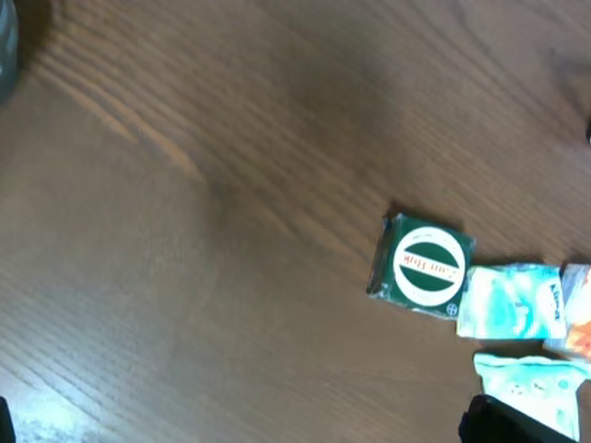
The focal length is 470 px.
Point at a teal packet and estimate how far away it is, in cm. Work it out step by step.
Position in the image: (511, 308)
Edge pixels: (462, 301), (563, 301)
Apparent span = 563 - 462 = 101 px
Real span ≈ 7.6 cm
Depth = focal length × real span / apparent span = 470 × 7.6 / 101 = 35.4 cm
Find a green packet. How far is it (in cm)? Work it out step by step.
Position in the image: (422, 258)
Edge pixels: (376, 255), (464, 276)
Apparent span = √((464 - 376)² + (276 - 255)²) = 90 px
Real span ≈ 6.4 cm
Depth = focal length × real span / apparent span = 470 × 6.4 / 90 = 33.4 cm
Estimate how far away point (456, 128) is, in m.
0.373
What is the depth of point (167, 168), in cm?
33.5
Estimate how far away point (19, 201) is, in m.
0.318
